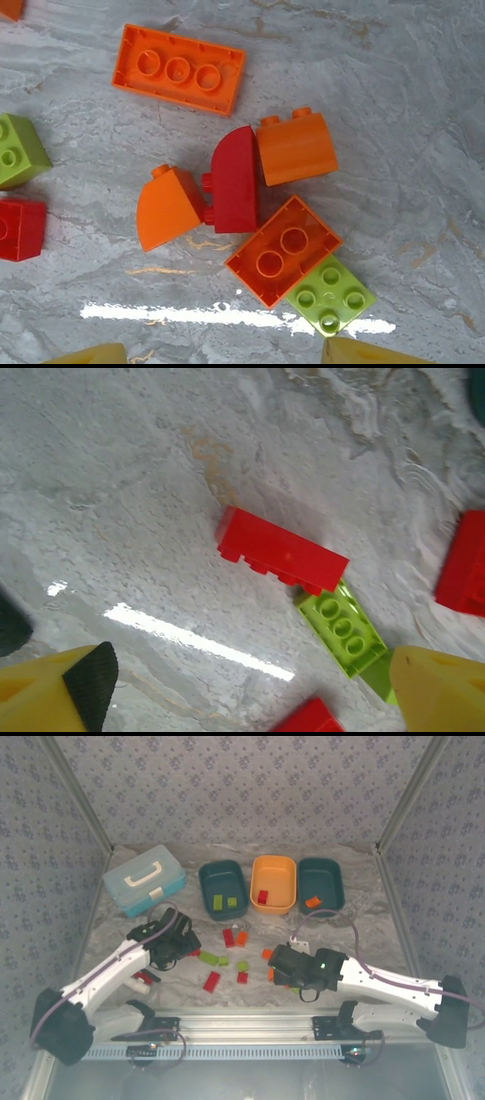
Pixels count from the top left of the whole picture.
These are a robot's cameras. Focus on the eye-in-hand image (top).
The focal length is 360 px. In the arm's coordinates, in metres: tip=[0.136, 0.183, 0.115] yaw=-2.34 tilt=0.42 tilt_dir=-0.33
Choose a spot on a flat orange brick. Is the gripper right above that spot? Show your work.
Flat orange brick: pixel (180, 69)
Where the gripper would land: (255, 284)
Offset right in the image ≈ -0.037 m
Offset up in the image ≈ 0.107 m
Image right, in the arm's axes = (cos(yaw), sin(yaw)) = (cos(-2.34), sin(-2.34)) = (-0.696, -0.718)
Image up, in the arm's axes = (-sin(yaw), cos(yaw)) = (0.718, -0.696)
Move = offset right × image right + offset up × image up = -0.037 × (-0.696, -0.718) + 0.107 × (0.718, -0.696) = (0.103, -0.048) m
Goal = tip + move = (0.136, 0.183) + (0.103, -0.048) = (0.239, 0.135) m
Length of the move = √(0.103² + (-0.048)²) = 0.114 m
Lined up (within 0.02 m)? 0.114 ≥ 0.02, so no
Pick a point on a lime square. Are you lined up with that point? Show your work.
Lime square: pixel (330, 295)
Where the gripper would land: (255, 284)
Offset right in the image ≈ 0.035 m
Offset up in the image ≈ -0.006 m
Image right, in the arm's axes = (cos(yaw), sin(yaw)) = (cos(-2.34), sin(-2.34)) = (-0.696, -0.718)
Image up, in the arm's axes = (-sin(yaw), cos(yaw)) = (0.718, -0.696)
Move = offset right × image right + offset up × image up = 0.035 × (-0.696, -0.718) + (-0.006) × (0.718, -0.696) = (-0.029, -0.021) m
Goal = tip + move = (0.136, 0.183) + (-0.029, -0.021) = (0.107, 0.162) m
Length of the move = √((-0.029)² + (-0.021)²) = 0.036 m
Lined up (within 0.02 m)? 0.036 ≥ 0.02, so no
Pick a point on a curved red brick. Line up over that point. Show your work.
Curved red brick: pixel (234, 180)
Where the gripper would land: (255, 284)
Offset right in the image ≈ -0.008 m
Offset up in the image ≈ 0.050 m
Image right, in the arm's axes = (cos(yaw), sin(yaw)) = (cos(-2.34), sin(-2.34)) = (-0.696, -0.718)
Image up, in the arm's axes = (-sin(yaw), cos(yaw)) = (0.718, -0.696)
Move = offset right × image right + offset up × image up = -0.008 × (-0.696, -0.718) + 0.050 × (0.718, -0.696) = (0.041, -0.029) m
Goal = tip + move = (0.136, 0.183) + (0.041, -0.029) = (0.177, 0.154) m
Length of the move = √(0.041² + (-0.029)²) = 0.050 m
Lined up before the move (within 0.02 m)? 0.050 ≥ 0.02, so no
